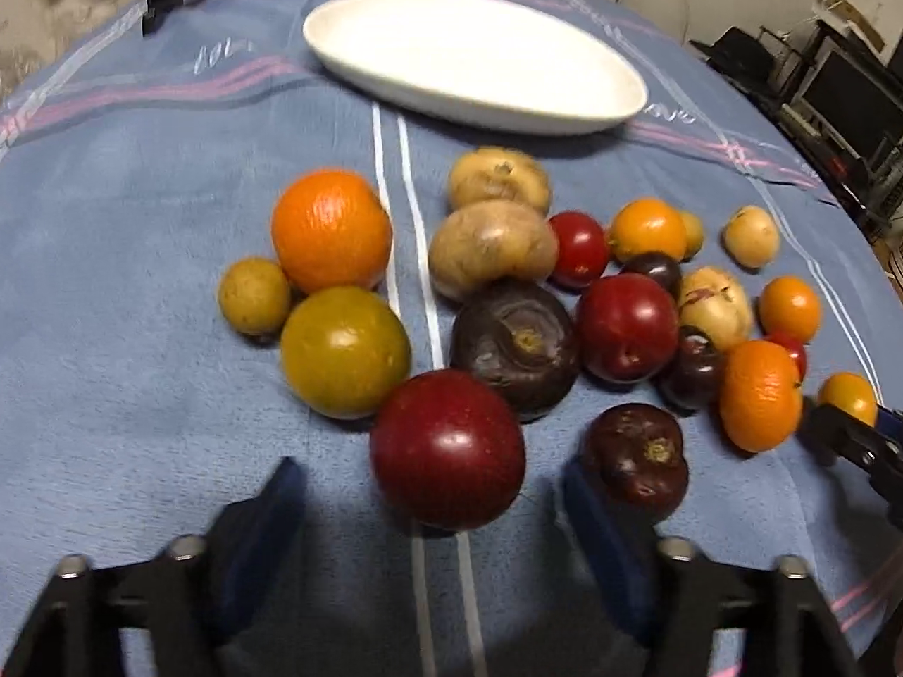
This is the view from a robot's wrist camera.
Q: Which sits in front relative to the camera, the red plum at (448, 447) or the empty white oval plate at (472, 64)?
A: the red plum
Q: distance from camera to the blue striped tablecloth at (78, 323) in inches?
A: 5.2 in
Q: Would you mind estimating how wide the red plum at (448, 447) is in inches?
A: 1.5 in
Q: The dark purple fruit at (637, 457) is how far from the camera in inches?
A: 4.6 in
